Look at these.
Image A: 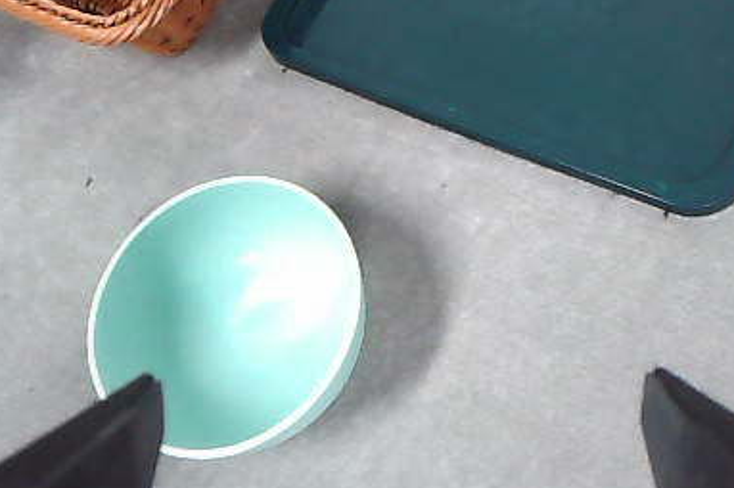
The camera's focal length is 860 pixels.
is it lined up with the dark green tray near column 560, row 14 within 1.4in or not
No.
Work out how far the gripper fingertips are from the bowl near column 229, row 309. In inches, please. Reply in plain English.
About 11.8in straight-line.
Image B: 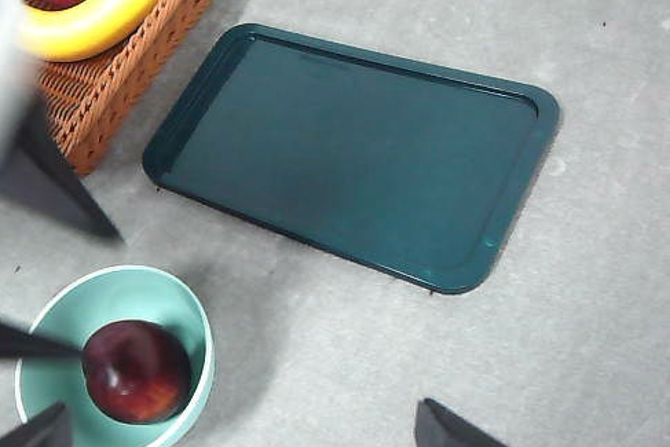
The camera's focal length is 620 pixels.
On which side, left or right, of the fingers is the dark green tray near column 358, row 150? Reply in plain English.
Hmm, right.
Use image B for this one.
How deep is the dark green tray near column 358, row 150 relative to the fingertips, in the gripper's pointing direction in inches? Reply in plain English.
13.2in from the fingertips.
